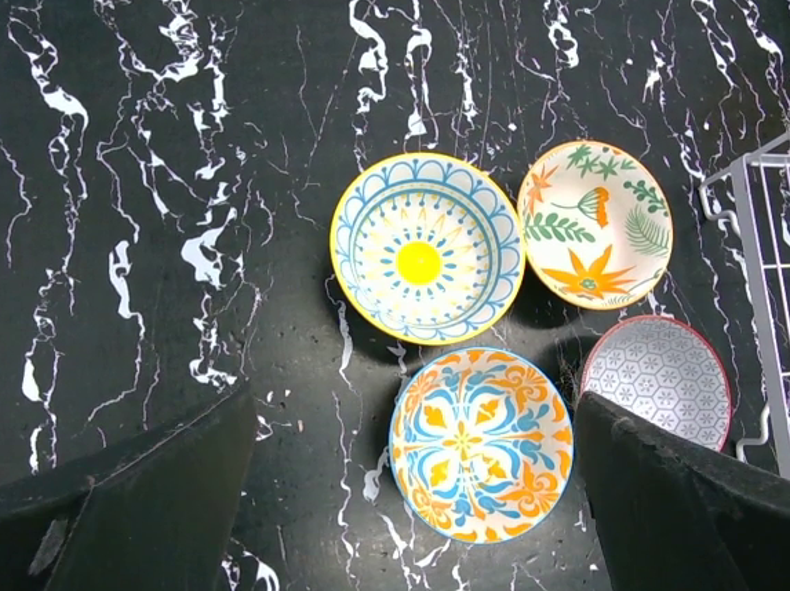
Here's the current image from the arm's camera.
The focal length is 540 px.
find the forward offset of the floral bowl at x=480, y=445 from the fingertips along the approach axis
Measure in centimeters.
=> approximately 10.0 cm
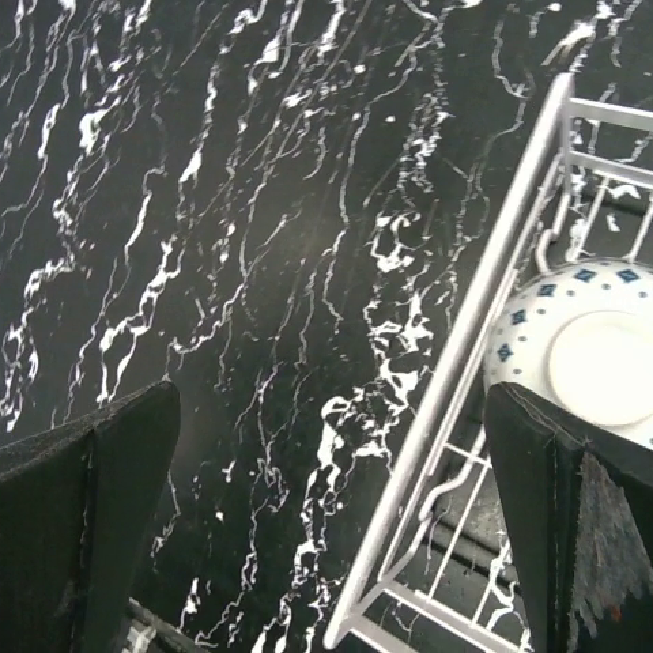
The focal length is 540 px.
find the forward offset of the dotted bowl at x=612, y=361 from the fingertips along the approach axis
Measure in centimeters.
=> approximately 4.7 cm
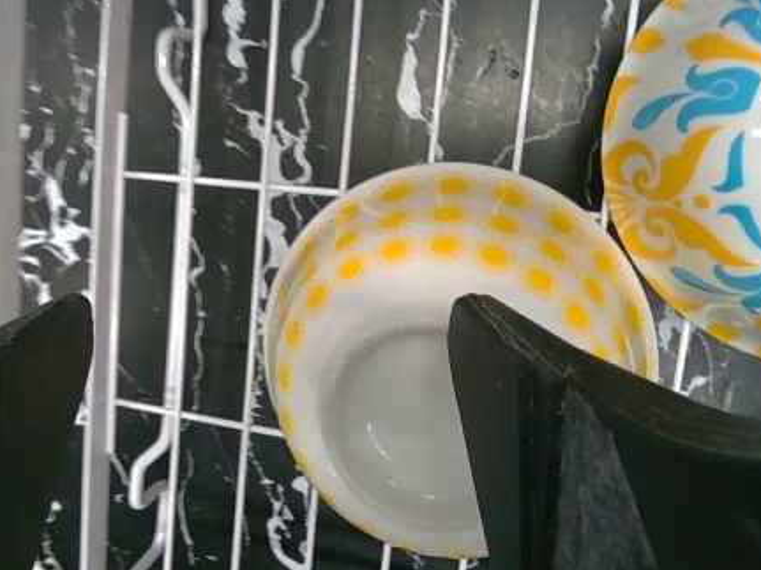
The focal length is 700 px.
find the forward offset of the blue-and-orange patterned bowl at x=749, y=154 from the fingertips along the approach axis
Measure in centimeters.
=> approximately 2.3 cm
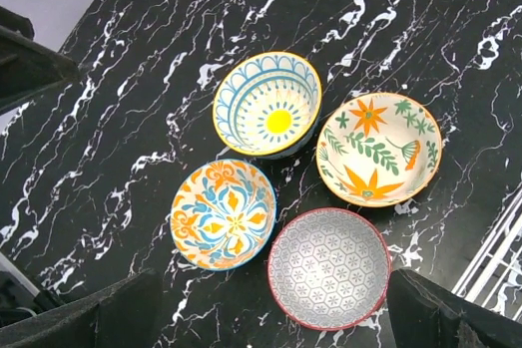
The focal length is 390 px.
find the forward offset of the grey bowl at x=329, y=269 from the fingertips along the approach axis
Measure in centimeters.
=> approximately 14.6 cm
